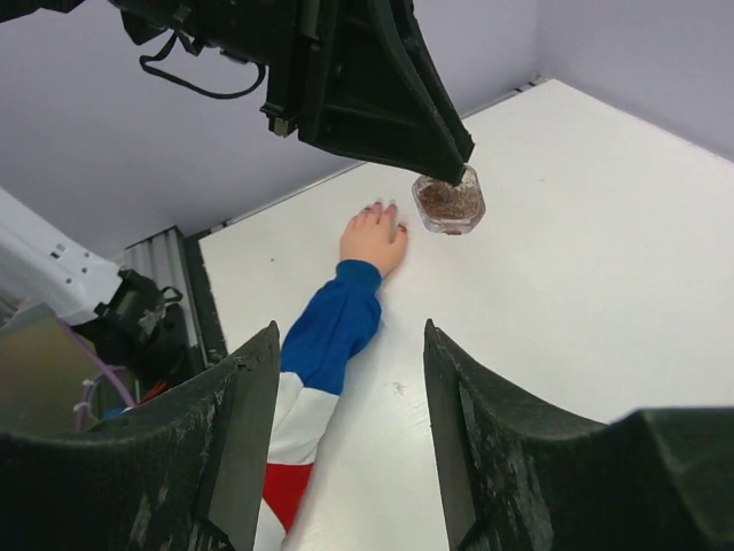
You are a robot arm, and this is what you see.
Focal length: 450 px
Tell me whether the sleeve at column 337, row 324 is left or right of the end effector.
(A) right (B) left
B
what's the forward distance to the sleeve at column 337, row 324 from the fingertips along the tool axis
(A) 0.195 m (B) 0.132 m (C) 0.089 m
A
